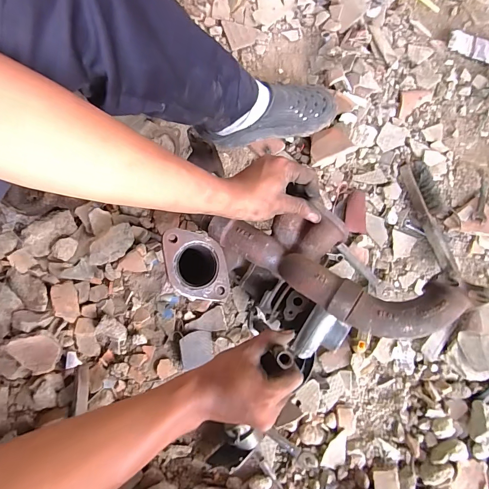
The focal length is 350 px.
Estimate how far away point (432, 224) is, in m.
0.630
